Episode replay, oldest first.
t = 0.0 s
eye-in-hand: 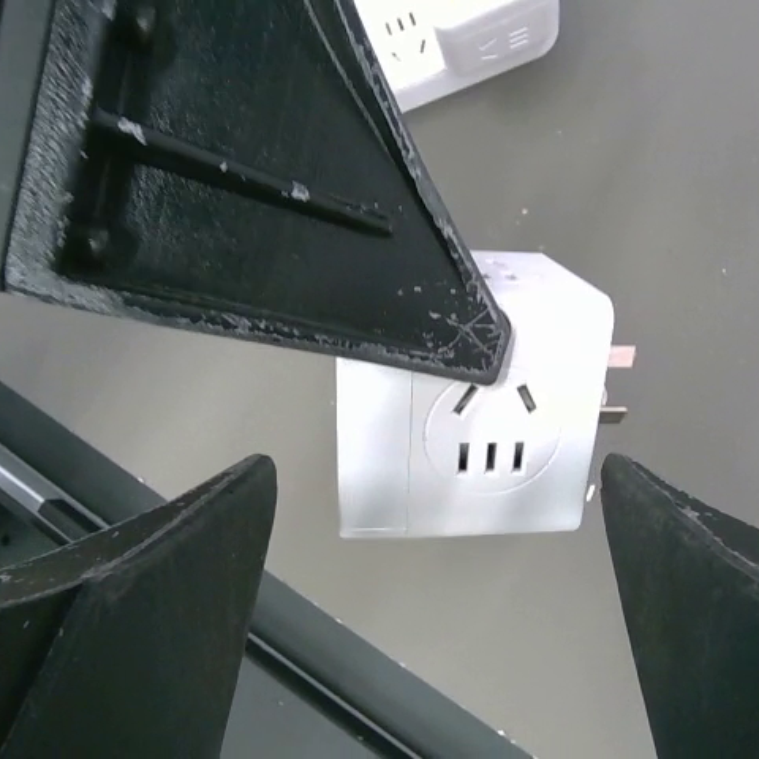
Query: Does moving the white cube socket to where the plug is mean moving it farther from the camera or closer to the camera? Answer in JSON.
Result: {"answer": "closer"}
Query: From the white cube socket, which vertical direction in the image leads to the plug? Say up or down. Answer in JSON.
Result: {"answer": "down"}
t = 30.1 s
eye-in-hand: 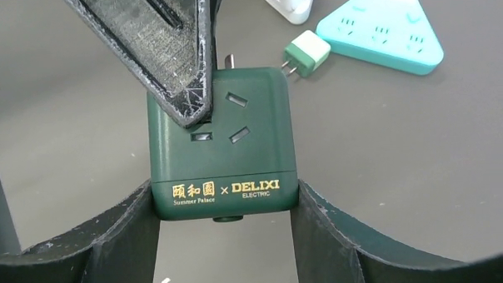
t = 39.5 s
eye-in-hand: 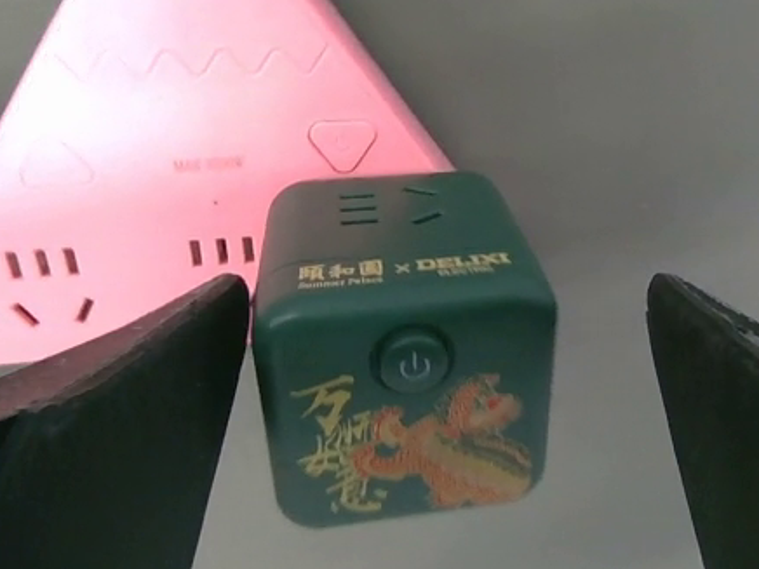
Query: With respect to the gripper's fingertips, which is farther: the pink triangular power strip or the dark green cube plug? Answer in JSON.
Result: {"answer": "pink triangular power strip"}
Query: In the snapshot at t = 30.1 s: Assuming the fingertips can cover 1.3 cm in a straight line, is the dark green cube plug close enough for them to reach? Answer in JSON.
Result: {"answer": false}
